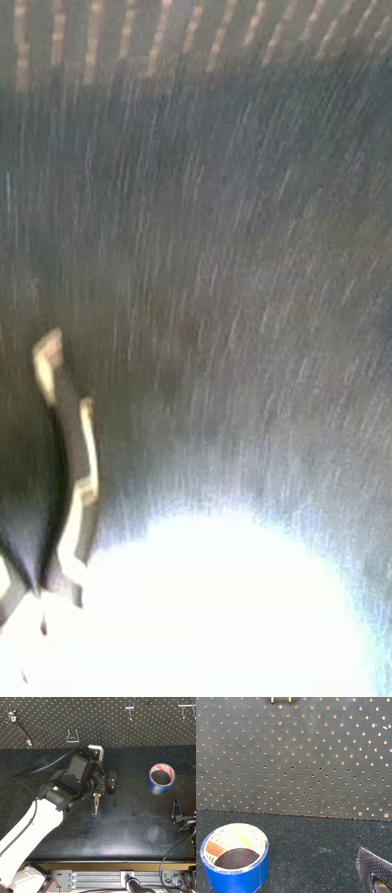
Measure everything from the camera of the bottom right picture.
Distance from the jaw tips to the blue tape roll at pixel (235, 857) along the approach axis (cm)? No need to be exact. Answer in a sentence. The blue tape roll at pixel (235, 857) lies ahead of the gripper tips, along the gripper axis, by 13 cm.
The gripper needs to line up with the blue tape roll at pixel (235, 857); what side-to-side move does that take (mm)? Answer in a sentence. The lateral shift required before the jaws line up with the blue tape roll at pixel (235, 857) is 66 mm to the left.
